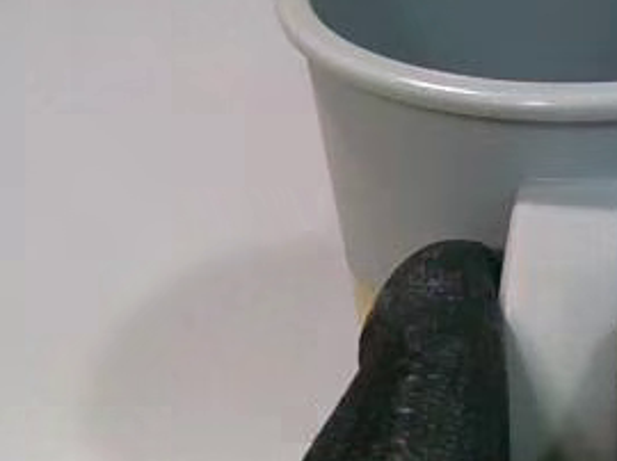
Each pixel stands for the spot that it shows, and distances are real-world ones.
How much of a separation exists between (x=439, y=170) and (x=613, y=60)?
76 millimetres

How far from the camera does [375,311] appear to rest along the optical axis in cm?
8.4

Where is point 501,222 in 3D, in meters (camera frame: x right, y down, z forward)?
(0.021, -0.001, 0.098)

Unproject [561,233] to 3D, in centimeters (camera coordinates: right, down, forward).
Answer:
(2.3, 0.0, 8.4)

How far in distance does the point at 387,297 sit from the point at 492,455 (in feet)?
0.076

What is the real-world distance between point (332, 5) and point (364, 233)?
0.035 metres

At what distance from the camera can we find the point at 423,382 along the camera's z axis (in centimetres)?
6.9

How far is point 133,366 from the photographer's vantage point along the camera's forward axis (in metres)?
0.262

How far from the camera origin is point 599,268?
8.1 centimetres

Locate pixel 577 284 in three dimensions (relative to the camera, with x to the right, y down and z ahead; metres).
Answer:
(0.024, 0.005, 0.080)

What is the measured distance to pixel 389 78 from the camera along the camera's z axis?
3.80 inches

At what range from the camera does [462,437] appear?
6.5cm

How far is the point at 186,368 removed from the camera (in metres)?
0.255

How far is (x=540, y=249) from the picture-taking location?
8.3cm

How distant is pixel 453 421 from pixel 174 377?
194 mm

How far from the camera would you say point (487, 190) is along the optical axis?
9.7 cm
